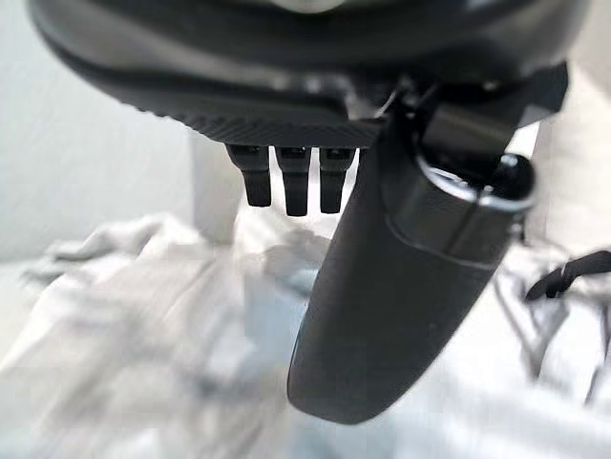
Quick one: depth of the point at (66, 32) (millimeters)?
Close to 43 mm.
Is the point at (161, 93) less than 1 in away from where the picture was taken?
No.
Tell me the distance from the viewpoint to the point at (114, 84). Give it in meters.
Looks like 0.049 m.
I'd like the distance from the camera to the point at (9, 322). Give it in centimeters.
Around 20.5 cm.
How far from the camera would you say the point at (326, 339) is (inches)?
Close to 3.1 in.
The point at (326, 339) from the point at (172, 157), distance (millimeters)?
It's about 272 mm.
